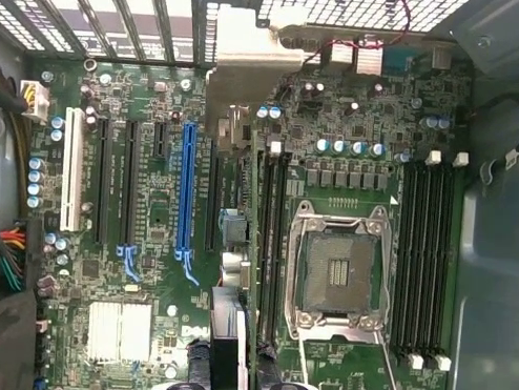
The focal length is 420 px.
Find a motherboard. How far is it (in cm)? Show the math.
Position in the image: (147, 211)
Edge pixels: (46, 230), (457, 235)
Apparent size = √((457 - 46)² + (235 - 230)²) = 411 px
Actual size ≈ 30.4 cm
Distance from the camera = focal length × actual size / apparent size = 420 × 30.4 / 411 = 31.1 cm
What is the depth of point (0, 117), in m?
0.261
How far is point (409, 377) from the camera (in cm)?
31.2
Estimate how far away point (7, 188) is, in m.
0.284
